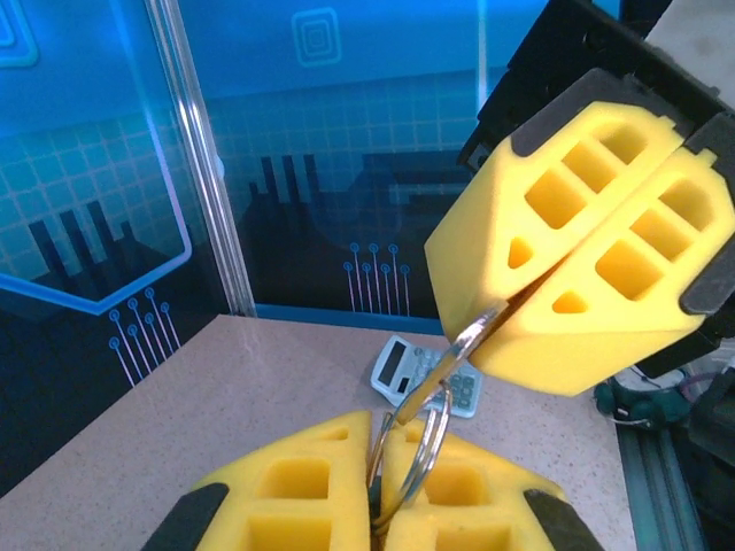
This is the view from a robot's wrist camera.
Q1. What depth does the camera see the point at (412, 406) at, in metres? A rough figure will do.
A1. 0.08

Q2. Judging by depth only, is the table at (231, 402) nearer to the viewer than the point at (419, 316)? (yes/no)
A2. yes

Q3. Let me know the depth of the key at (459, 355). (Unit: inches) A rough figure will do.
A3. 3

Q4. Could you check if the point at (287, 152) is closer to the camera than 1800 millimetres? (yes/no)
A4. yes

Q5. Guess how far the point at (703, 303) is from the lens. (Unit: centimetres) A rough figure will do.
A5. 8

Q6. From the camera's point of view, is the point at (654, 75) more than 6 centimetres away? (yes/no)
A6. yes

